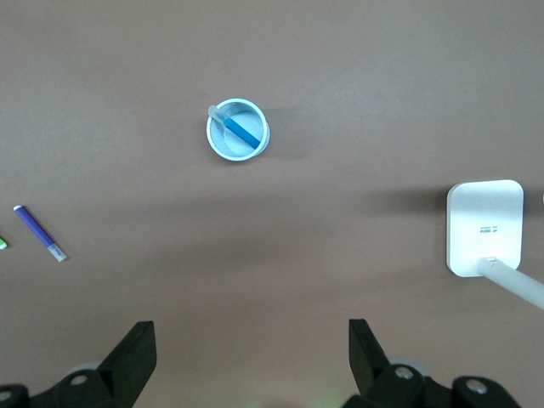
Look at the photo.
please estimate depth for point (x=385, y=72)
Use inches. 21.3 in
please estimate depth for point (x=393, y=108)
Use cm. 55.2 cm
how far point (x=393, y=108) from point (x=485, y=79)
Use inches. 6.0 in
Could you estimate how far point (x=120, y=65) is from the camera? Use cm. 56.9 cm
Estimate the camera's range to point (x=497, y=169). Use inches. 22.0 in
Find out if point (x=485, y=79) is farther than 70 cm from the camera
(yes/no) no
